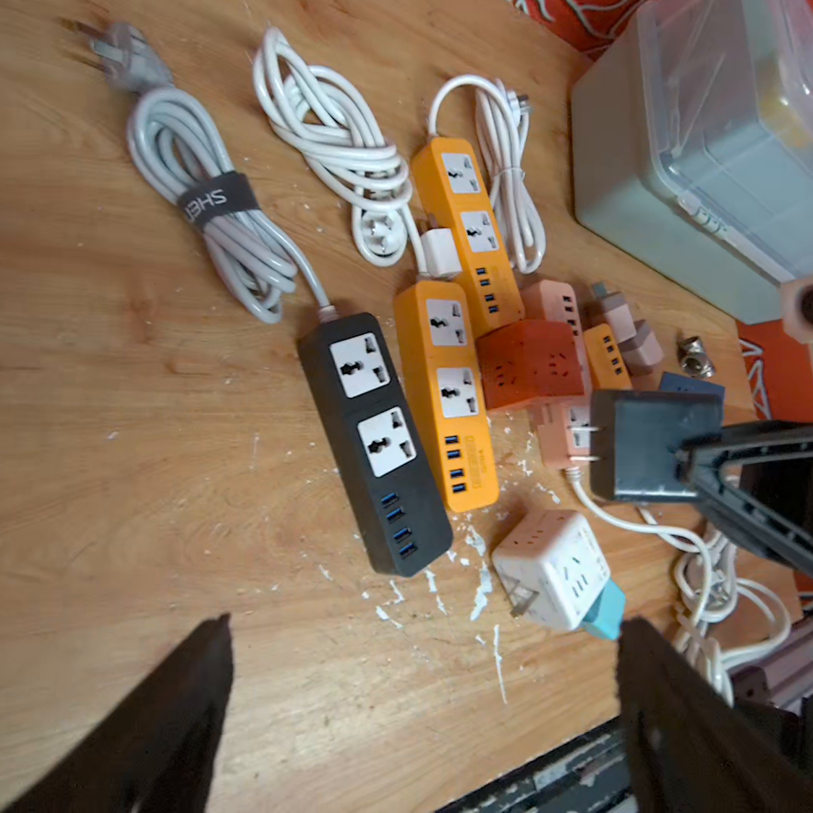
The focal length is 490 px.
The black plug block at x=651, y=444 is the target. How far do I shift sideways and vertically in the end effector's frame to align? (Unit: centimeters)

10.4 cm to the right, 3.9 cm down

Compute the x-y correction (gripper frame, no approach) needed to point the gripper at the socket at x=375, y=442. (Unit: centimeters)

2.6 cm to the left, 9.0 cm down

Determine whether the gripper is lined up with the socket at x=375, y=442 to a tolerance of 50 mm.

no

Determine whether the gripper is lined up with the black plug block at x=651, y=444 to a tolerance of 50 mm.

no

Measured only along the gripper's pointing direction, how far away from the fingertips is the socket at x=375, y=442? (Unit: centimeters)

about 18.9 cm

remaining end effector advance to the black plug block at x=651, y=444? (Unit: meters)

about 0.116 m

